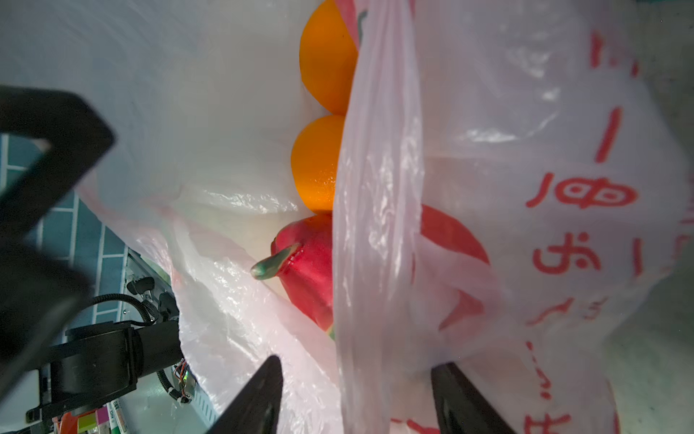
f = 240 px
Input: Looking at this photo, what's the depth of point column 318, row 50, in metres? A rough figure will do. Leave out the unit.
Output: 0.17
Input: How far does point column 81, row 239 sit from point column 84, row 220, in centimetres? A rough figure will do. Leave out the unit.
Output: 4
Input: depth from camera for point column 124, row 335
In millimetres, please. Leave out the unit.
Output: 319
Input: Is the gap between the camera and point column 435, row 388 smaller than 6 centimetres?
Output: no
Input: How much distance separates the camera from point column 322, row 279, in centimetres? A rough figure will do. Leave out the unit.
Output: 14
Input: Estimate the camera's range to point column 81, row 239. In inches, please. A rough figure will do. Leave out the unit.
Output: 19
